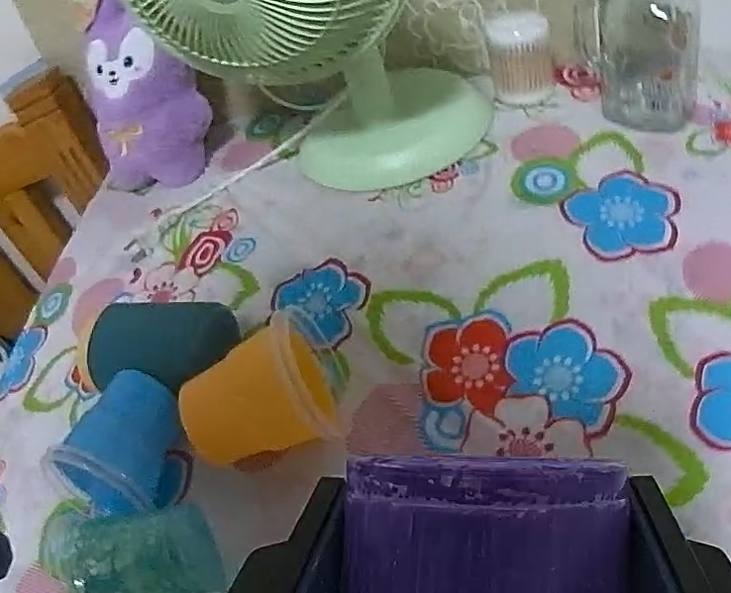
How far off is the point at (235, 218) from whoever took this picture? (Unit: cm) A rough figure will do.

Somewhere near 52 centimeters.

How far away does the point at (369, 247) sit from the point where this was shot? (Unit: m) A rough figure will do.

Estimated at 0.44 meters.

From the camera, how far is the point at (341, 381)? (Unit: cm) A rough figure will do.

That's 37 centimeters.

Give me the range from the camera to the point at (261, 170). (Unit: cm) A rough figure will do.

About 56 centimeters.

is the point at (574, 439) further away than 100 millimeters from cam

yes

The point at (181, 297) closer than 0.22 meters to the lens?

no

